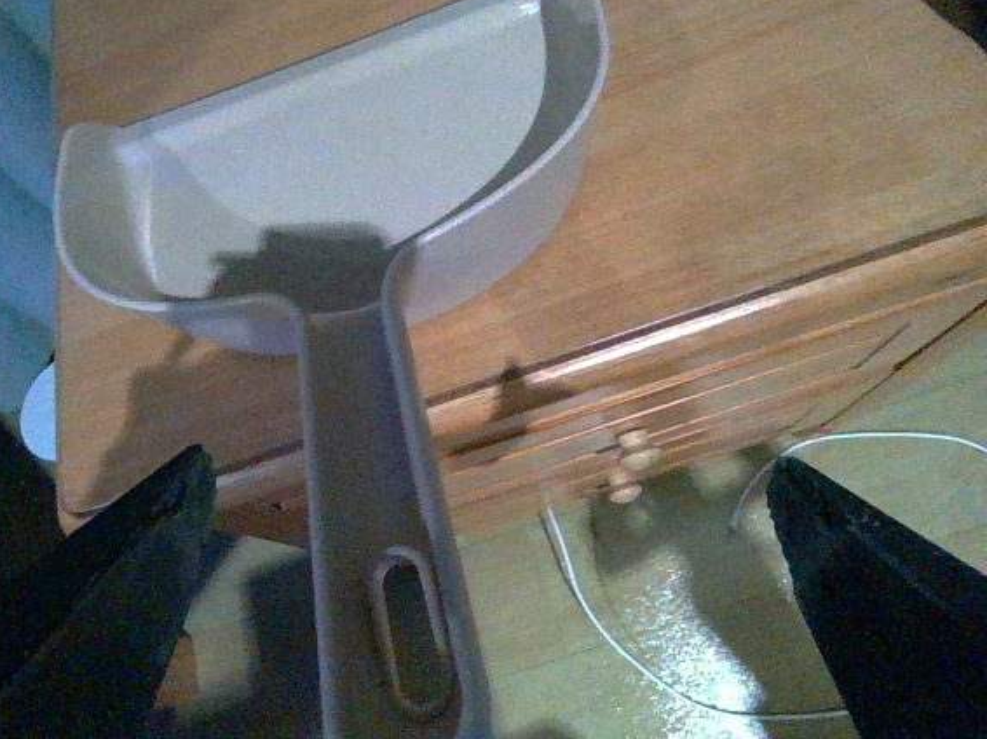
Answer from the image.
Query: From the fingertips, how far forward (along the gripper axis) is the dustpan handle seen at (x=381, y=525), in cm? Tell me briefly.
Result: About 3.9 cm along the axis.
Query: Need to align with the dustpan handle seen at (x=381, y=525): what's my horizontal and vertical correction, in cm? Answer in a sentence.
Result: Jog 2.0 cm to the left and 5.0 cm down.
